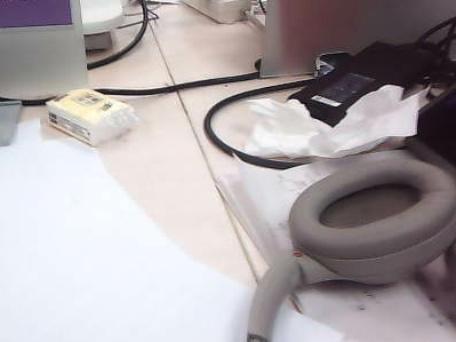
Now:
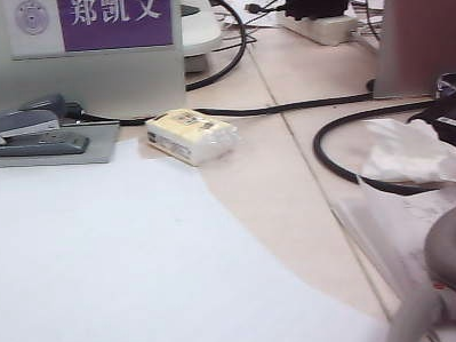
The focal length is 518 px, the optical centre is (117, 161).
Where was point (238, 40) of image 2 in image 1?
[140, 17]
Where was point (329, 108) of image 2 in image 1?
[221, 86]
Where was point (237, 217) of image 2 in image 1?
[131, 197]
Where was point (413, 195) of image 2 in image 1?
[287, 169]
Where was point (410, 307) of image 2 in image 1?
[273, 274]
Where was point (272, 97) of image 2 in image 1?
[170, 76]
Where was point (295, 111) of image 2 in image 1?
[190, 90]
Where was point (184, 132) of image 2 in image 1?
[83, 113]
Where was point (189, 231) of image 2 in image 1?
[86, 212]
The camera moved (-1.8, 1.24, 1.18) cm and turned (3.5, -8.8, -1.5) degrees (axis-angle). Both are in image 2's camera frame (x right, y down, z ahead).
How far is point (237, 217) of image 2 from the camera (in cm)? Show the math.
Match in image 1: (131, 197)
Lens distortion: small
Without the rotation = (131, 197) rotated by (-3.5, 8.8, 1.5) degrees = (211, 231)
Shift in x = 211 - 237 = -26 px
Pixels from centre = 211 - 117 = 94 px
Depth = (focal length × move right - pixels from centre × move ahead) / shift = (518 × (-1.8) - 94 × 1.18) / (-26) = (-932.4 - 110.92) / (-26) = -1043.32 / (-26) = 40.1 cm
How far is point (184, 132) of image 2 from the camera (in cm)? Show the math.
Match in image 1: (83, 113)
Lens distortion: small
Without the rotation = (83, 113) rotated by (-3.5, 8.8, 1.5) degrees = (164, 145)
Shift in x = 164 - 184 = -20 px
Pixels from centre = 164 - 117 = 47 px
Depth = (focal length × move right - pixels from centre × move ahead) / shift = (518 × (-1.8) - 47 × 1.18) / (-20) = (-932.4 - 55.46) / (-20) = -987.86 / (-20) = 49.4 cm
